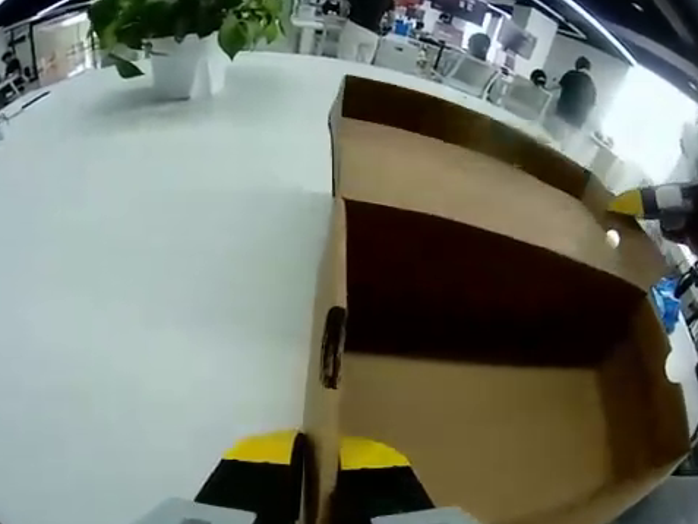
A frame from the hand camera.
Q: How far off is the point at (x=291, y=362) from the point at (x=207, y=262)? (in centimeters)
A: around 10.0 cm
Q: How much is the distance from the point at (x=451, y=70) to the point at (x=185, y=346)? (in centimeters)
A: around 276.4 cm
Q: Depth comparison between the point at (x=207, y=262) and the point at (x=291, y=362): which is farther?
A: the point at (x=207, y=262)
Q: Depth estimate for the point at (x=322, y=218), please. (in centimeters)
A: around 27.2 cm
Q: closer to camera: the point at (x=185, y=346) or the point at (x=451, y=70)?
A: the point at (x=185, y=346)
